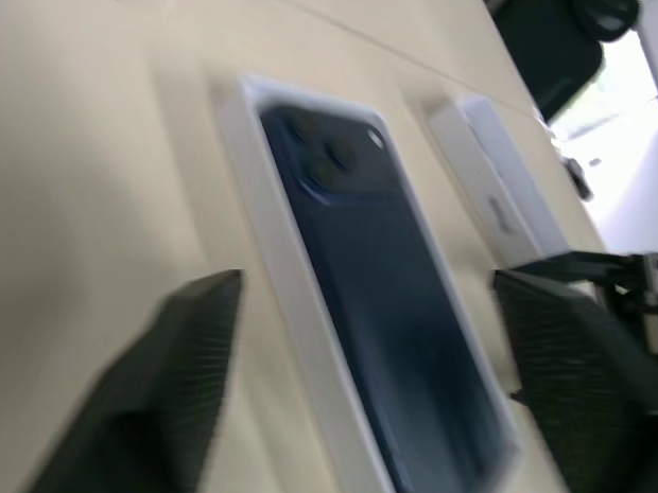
**Question:** farther from camera: point (154,21) than point (363,457)? Write 1 for yes and 0 for no.
**Answer:** 1

**Question:** What's the camera depth reading for point (598,16)?
**Answer:** 98.6cm

**Question:** What's the distance to point (196,87) from the camera position?
**Answer:** 17.1cm

**Question:** What distance is point (367,182) from the camera at?
**Answer:** 19.0cm

**Question:** Who's farther from the camera here, point (434,191) or point (172,16)?
**Answer:** point (434,191)

**Question:** How far is it from point (196,87) over to point (154,21)?
**Answer:** 3.2cm

**Question:** Roughly how far is point (434,191) from point (598,16) in the actual scene?
**Answer:** 102.7cm

